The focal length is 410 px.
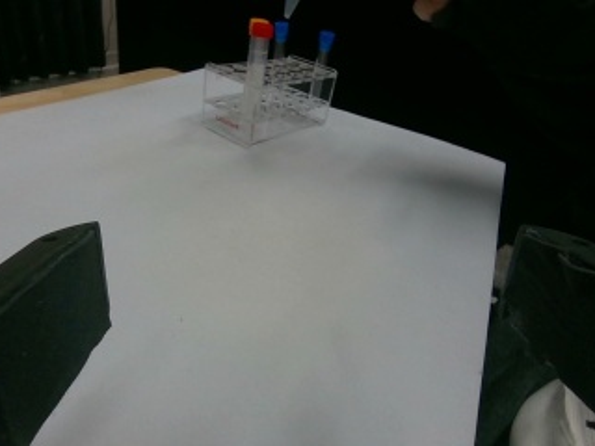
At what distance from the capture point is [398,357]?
24.7 cm

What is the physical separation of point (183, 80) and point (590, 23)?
50.2cm

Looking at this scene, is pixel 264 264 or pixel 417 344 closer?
pixel 417 344

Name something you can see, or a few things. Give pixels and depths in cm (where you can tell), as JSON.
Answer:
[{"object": "clear rack", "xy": [268, 103]}, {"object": "red-capped tube", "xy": [261, 56], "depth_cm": 42.9}]

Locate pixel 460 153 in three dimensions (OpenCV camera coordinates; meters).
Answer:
(0.222, -0.096, 0.572)

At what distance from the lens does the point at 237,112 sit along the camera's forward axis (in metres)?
0.47

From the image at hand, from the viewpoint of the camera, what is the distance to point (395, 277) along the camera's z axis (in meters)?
0.31

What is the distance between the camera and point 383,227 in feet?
1.21

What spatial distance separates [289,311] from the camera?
259mm

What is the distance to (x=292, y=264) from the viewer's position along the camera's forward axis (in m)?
0.30

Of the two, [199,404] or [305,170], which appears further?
[305,170]

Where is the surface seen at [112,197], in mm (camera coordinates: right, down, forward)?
(-153, -21, 323)

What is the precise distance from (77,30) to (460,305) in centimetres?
264.3

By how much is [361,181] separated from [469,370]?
0.23 meters

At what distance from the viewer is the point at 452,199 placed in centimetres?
44.4

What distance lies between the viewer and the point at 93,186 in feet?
1.09

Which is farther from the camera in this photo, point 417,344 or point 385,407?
point 417,344

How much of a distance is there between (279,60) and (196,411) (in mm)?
452
